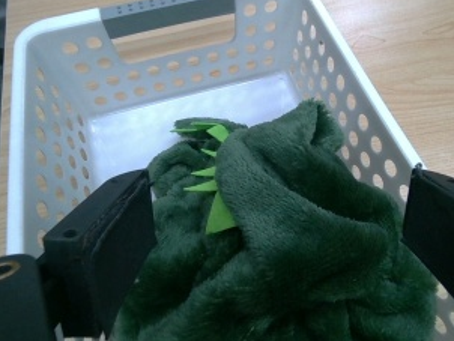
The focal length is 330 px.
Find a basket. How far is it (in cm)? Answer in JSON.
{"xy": [98, 105], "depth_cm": 23.2}
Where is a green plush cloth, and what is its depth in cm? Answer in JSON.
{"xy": [307, 278], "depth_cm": 10.7}
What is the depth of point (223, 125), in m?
0.192
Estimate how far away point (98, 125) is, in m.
0.237
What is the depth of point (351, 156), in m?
0.188
